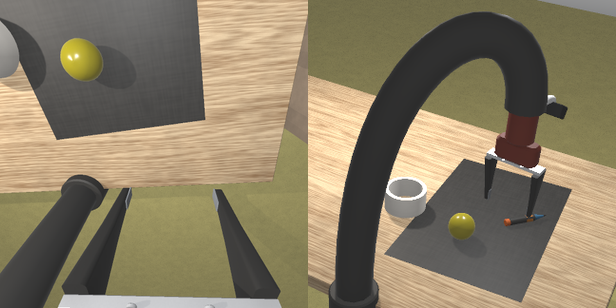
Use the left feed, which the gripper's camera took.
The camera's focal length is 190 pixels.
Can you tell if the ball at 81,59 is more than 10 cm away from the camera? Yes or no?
Yes.
